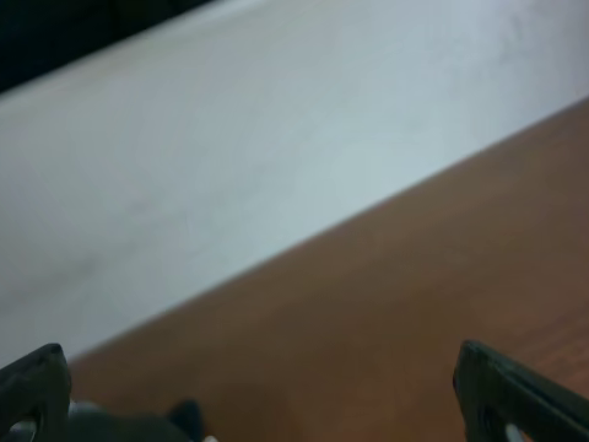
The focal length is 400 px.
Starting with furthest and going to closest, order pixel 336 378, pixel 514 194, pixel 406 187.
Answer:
pixel 406 187 > pixel 514 194 > pixel 336 378

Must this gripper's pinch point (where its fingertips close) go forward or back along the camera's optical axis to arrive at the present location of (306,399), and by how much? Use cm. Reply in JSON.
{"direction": "forward", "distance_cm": 27.2}

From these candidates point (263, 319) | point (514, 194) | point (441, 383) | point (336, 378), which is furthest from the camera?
point (514, 194)

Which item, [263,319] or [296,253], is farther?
[296,253]

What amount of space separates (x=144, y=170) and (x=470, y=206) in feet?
1.532

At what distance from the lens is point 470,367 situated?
9.2cm

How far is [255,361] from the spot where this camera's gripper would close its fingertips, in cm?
36.7

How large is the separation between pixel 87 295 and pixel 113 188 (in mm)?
173

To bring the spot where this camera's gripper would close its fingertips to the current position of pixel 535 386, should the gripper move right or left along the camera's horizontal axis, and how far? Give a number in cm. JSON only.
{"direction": "right", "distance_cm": 5.1}

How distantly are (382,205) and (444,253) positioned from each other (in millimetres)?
202

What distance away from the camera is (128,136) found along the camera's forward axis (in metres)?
0.553

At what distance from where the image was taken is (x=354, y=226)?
65.0 centimetres

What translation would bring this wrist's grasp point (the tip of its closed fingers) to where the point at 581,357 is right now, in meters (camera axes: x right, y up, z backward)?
(0.222, -0.069, -0.217)

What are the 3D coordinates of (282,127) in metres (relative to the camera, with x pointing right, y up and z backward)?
(-0.019, 0.145, -0.616)

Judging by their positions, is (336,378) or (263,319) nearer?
(336,378)

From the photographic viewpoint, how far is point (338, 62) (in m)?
0.617

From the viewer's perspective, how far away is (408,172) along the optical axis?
0.702m

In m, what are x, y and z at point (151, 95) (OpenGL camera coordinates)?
(-0.202, 0.177, -0.548)

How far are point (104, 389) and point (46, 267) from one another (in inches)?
8.12

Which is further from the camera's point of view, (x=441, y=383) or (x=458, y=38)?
(x=458, y=38)

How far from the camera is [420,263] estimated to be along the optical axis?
494mm

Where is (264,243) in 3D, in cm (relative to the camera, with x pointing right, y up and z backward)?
(-5.1, -3.8, -65.7)

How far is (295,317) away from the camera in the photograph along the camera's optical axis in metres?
0.487

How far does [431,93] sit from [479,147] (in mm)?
141

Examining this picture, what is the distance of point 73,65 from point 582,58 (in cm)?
85.2

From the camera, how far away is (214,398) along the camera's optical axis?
410 millimetres

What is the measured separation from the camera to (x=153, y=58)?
53.8 cm
